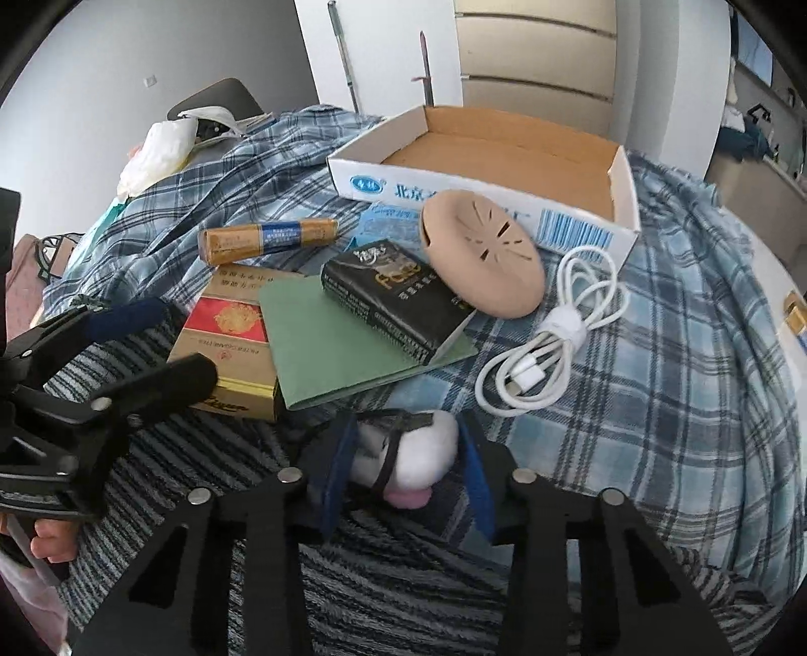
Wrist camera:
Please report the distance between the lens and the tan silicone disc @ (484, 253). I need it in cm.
14.7 centimeters
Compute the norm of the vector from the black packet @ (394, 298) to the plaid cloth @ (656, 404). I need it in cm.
14.9 centimeters
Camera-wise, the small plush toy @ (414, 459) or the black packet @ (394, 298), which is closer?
The small plush toy
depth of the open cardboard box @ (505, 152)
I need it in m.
0.282 meters
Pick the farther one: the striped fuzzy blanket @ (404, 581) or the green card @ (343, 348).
The green card
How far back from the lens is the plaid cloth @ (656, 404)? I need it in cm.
12.1 centimeters
